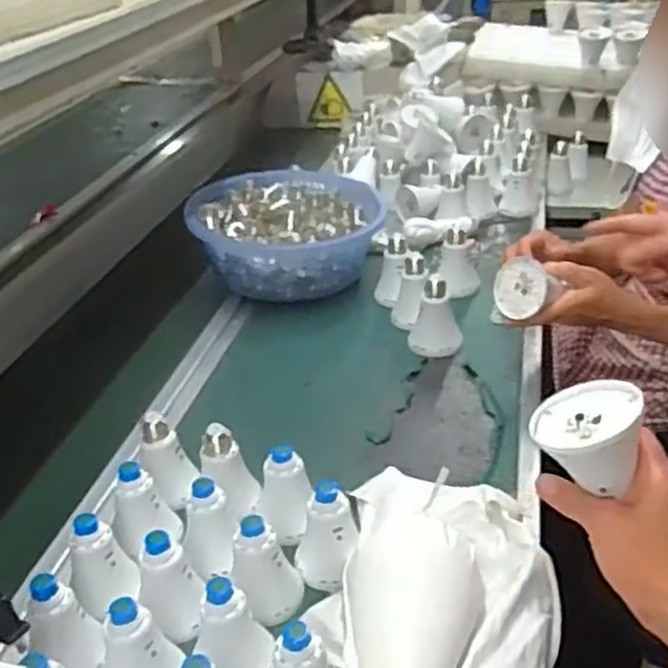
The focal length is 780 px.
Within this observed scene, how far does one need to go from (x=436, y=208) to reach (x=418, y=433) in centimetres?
54.5

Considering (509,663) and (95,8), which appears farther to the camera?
(95,8)

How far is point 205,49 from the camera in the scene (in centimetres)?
234.7

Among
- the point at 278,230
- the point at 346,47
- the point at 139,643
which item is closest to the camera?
the point at 139,643

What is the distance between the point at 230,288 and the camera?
109.5 cm

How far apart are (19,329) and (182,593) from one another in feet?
1.774

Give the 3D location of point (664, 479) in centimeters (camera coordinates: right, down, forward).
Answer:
(19.2, 8.5, 45.0)

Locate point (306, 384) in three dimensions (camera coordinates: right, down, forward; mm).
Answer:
(-31, 58, 887)

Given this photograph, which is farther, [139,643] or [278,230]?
[278,230]

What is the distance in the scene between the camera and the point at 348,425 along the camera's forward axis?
0.819m

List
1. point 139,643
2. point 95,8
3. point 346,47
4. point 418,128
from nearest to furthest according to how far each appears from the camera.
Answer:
point 139,643 < point 95,8 < point 418,128 < point 346,47

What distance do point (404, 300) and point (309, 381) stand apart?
0.184 metres

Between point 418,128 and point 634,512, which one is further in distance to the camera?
point 418,128

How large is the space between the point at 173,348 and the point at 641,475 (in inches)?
25.36

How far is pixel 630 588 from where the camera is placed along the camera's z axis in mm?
426

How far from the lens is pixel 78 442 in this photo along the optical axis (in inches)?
31.79

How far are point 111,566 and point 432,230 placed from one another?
29.09 inches

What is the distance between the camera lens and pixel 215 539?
0.637m

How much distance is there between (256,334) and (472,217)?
0.423 m

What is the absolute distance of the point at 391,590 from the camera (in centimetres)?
57.0

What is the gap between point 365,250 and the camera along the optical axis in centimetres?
109.2

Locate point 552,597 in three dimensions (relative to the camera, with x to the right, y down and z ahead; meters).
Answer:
(0.175, 0.211, 0.611)

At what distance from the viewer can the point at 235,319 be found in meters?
1.053
